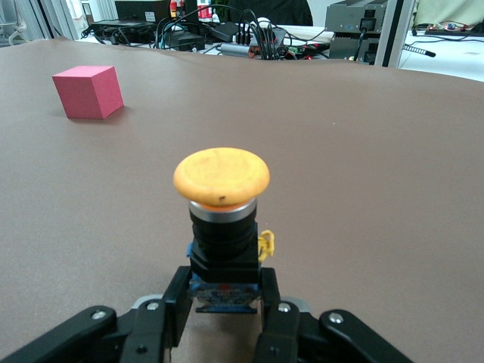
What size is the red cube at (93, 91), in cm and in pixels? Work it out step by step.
True size ≈ 8.0 cm
Edges: (61, 101), (118, 84)
Size in pixels = √((118 - 61)² + (101 - 84)²) = 59 px
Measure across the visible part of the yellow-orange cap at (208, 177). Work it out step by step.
True size ≈ 3.7 cm
Edges: (173, 177), (269, 177)
Size in pixels = 269 - 173 = 96 px
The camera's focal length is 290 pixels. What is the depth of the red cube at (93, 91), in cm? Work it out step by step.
Distance from the camera = focal length · true size / size in pixels = 290 · 8.0 / 59 = 39.3 cm
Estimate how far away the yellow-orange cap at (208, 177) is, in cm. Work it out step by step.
Distance from the camera = focal length · true size / size in pixels = 290 · 3.7 / 96 = 11.2 cm
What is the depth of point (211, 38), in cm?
100.8
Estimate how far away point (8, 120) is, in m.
0.421
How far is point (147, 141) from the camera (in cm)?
35.0
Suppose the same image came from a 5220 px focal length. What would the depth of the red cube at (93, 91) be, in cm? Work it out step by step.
Distance from the camera = focal length · true size / size in pixels = 5220 · 8.0 / 59 = 707.8 cm
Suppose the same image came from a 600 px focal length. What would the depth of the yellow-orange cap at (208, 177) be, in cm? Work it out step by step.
Distance from the camera = focal length · true size / size in pixels = 600 · 3.7 / 96 = 23.1 cm
